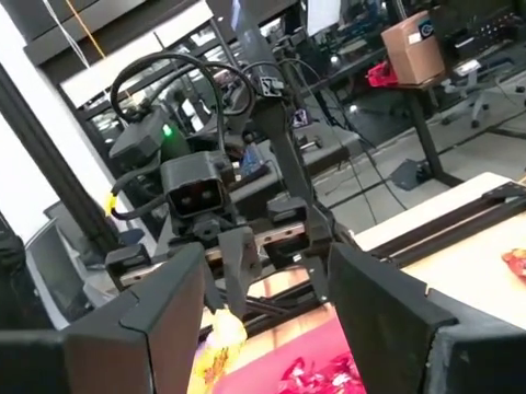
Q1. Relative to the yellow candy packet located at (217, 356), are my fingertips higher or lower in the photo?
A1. Higher

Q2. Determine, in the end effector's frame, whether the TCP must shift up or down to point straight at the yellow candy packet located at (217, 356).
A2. Down

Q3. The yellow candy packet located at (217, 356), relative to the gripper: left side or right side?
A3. Left

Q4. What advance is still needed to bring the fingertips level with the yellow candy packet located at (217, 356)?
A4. About 79 millimetres

